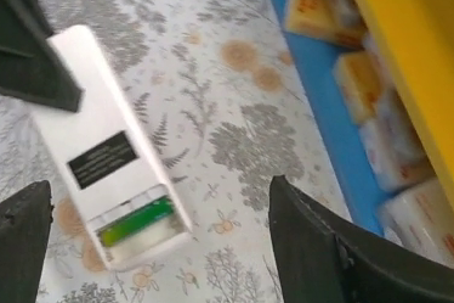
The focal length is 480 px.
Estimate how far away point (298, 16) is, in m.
0.499
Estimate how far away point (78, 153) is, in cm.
25.7
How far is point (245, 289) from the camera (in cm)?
40.9
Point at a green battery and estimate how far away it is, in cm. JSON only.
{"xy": [143, 217], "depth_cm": 25.5}
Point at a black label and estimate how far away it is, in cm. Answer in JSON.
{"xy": [108, 156], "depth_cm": 25.5}
